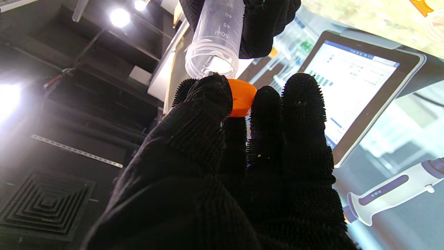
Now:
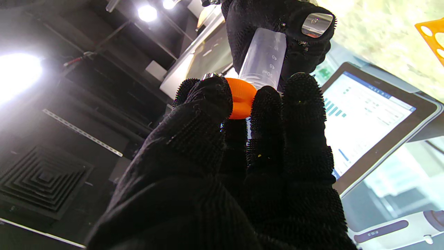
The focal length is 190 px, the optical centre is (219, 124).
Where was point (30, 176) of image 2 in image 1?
[31, 204]
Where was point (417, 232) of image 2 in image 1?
[418, 184]
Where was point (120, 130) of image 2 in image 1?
[115, 141]
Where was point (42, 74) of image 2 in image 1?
[22, 100]
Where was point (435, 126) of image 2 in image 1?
[420, 78]
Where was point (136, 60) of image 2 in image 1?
[118, 68]
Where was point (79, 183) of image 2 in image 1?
[84, 202]
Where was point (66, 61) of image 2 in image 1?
[45, 82]
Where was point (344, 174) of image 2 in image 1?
[339, 142]
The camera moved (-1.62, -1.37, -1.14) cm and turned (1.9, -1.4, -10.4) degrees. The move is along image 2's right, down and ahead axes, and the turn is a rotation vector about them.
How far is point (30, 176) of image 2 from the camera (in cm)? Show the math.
Same point in image 1: (31, 204)
Lens distortion: too large to triangulate
Depth ≈ 161.6 cm
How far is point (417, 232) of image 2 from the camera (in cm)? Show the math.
Same point in image 1: (418, 184)
Lens distortion: too large to triangulate
Depth ≈ 40.5 cm
